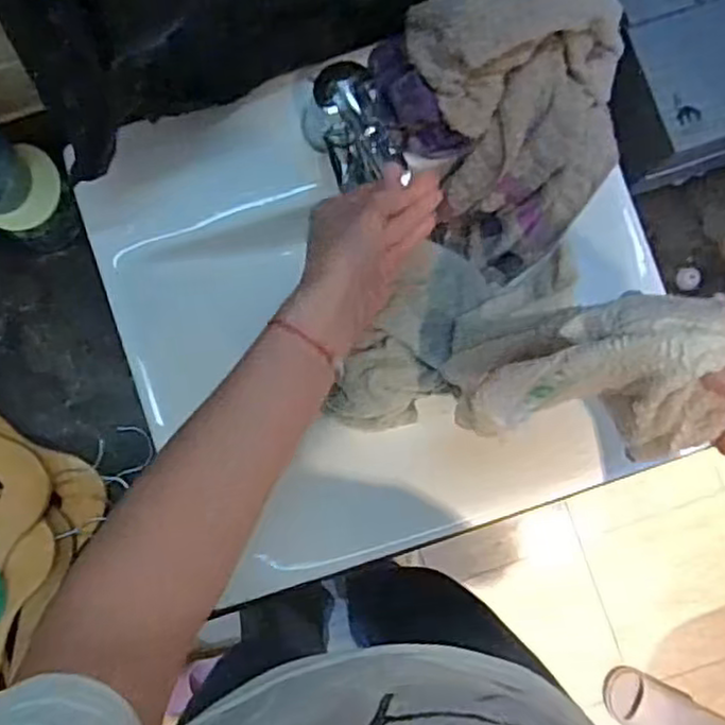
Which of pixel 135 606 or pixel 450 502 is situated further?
pixel 450 502

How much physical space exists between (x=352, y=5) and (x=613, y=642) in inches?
46.56

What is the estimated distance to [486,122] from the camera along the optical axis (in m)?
0.589

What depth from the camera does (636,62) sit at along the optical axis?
0.646 meters

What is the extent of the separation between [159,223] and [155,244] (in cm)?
1.9

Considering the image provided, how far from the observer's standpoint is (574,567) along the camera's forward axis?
53.61 inches

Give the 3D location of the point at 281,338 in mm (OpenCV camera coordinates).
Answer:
(-48, -14, 427)

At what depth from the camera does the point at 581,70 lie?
1.975 ft

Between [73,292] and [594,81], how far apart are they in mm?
508

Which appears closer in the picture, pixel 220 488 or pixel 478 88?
pixel 220 488

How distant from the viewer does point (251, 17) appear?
20.69 inches

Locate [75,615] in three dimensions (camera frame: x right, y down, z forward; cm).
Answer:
(-14.1, 12.4, 34.0)

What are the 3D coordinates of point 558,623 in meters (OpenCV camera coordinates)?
(0.360, 0.483, 1.365)

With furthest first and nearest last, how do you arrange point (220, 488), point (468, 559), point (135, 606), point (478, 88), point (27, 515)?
point (468, 559)
point (27, 515)
point (478, 88)
point (220, 488)
point (135, 606)

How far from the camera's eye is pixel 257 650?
0.921m

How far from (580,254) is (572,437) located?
6.23 inches

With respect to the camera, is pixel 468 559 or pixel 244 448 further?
pixel 468 559

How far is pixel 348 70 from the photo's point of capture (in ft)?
1.813

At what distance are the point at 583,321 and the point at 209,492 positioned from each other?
22.3cm

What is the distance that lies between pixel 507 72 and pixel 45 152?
396 mm

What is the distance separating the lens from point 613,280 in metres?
0.649

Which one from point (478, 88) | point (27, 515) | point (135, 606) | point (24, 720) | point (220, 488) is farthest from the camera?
point (27, 515)

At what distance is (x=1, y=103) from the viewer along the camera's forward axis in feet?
1.814
